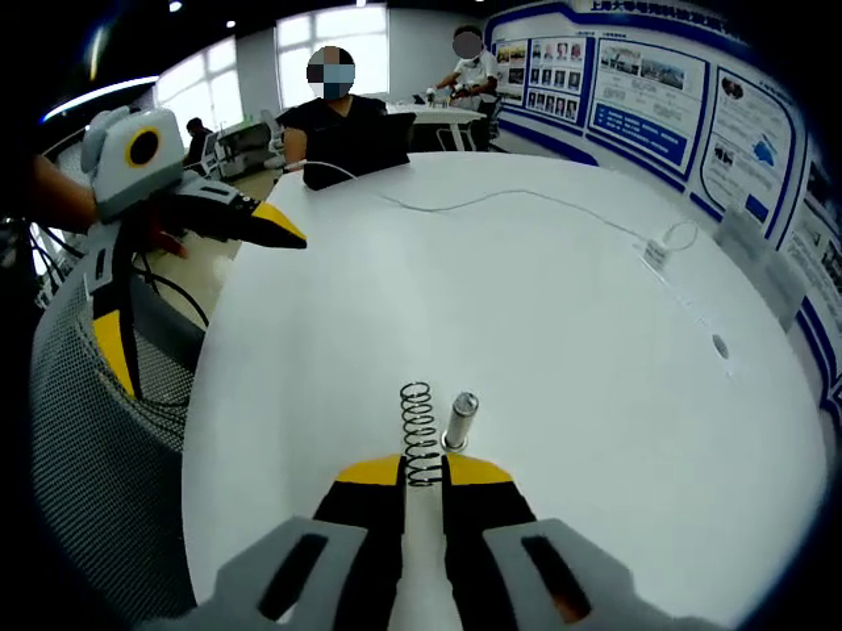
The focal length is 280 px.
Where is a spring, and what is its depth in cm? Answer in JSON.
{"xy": [416, 408], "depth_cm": 17.9}
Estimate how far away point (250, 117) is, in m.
2.56
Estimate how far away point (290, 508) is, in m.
0.13
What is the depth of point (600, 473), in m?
0.14
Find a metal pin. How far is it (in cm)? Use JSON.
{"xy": [454, 439], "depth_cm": 15.0}
